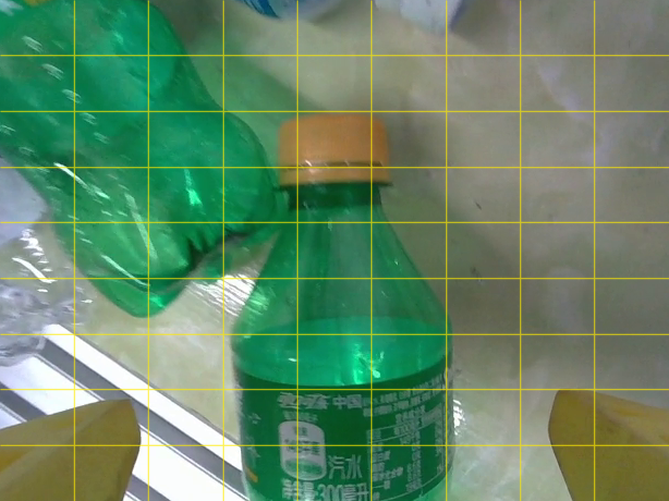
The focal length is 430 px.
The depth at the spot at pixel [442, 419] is 106mm.
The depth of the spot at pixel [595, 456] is 77mm.
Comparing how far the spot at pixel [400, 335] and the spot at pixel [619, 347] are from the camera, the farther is the spot at pixel [619, 347].
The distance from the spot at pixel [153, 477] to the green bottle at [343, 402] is 123mm.
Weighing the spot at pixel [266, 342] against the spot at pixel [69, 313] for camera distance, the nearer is the spot at pixel [266, 342].
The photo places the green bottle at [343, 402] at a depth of 95mm.
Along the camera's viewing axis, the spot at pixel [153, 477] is 171mm out.
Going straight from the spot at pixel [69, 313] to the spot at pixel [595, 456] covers 178mm.
